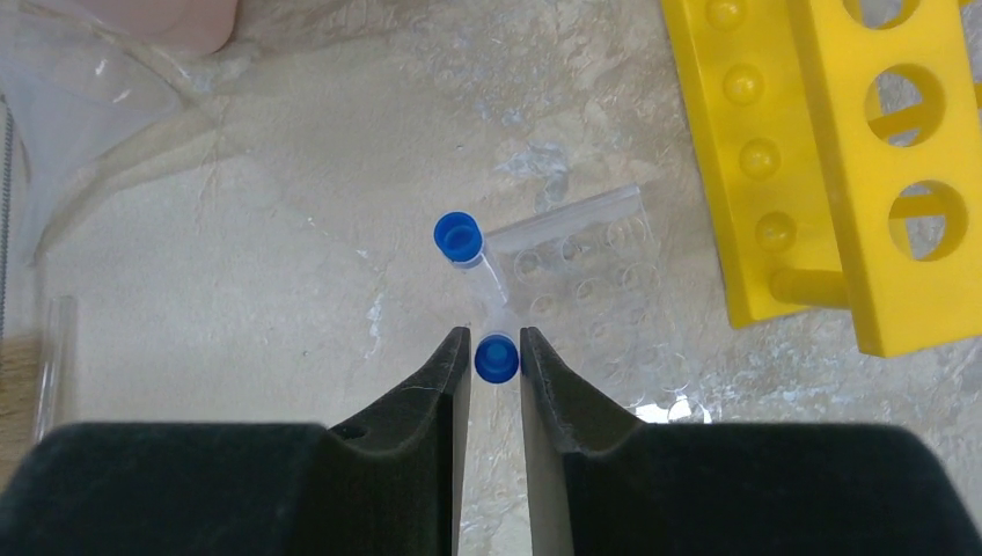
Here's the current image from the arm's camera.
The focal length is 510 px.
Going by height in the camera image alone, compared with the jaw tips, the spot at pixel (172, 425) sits lower.
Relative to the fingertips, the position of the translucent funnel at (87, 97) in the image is higher.
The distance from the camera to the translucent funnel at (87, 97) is 22.2 cm.
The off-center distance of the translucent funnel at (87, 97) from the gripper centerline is 18.3 cm to the left.
